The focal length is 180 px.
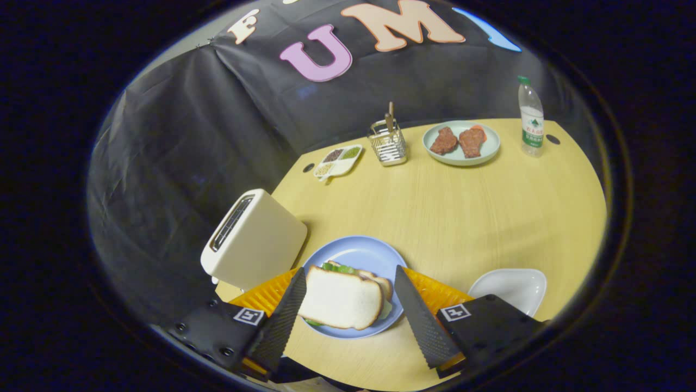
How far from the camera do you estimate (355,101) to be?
64.1 cm

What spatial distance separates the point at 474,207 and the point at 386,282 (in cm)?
20.5

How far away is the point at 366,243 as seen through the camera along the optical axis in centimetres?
29.5

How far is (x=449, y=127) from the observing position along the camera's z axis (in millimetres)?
417

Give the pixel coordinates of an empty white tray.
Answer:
(510, 288)

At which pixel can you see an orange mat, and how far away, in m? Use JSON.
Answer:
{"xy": [435, 292], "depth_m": 0.093}

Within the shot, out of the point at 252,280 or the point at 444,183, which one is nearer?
the point at 252,280

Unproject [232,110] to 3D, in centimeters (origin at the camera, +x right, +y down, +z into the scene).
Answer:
(-65.5, -57.5, 66.8)

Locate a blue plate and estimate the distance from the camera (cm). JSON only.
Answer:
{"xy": [359, 253], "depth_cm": 29.3}

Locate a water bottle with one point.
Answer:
[531,117]

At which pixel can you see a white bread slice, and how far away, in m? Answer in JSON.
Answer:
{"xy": [341, 298], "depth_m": 0.214}

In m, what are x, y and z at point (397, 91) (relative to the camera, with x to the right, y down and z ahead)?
(0.168, -0.484, 0.533)

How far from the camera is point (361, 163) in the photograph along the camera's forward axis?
1.698 feet

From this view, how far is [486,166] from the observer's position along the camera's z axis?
0.298m

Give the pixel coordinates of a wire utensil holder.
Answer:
[387,142]

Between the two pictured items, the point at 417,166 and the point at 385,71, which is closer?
the point at 417,166

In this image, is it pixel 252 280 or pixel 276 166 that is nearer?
pixel 252 280

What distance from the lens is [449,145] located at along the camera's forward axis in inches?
14.50

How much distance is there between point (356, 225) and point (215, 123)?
920 millimetres

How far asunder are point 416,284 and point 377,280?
0.435 ft

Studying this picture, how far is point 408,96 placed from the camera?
53.5 cm

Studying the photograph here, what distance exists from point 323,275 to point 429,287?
192 millimetres

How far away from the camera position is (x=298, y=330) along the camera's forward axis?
0.225 metres
